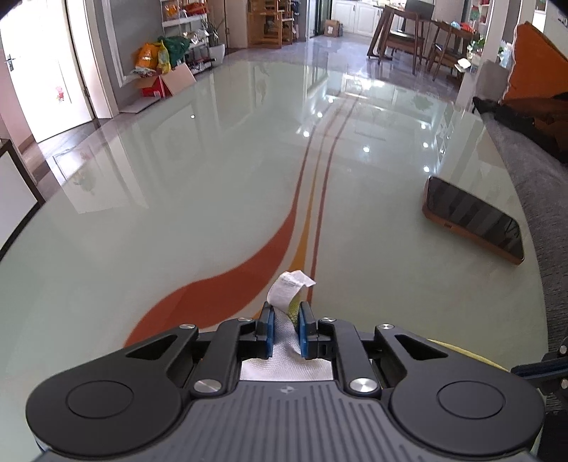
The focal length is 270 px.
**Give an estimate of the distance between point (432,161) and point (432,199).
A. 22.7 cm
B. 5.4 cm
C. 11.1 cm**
C

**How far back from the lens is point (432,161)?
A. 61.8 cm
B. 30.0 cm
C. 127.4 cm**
B

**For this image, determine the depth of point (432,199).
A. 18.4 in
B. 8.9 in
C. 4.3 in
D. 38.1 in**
B

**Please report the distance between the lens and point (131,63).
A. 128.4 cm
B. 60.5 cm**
A

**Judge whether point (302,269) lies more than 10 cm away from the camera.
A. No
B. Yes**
B

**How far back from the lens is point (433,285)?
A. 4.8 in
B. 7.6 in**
B

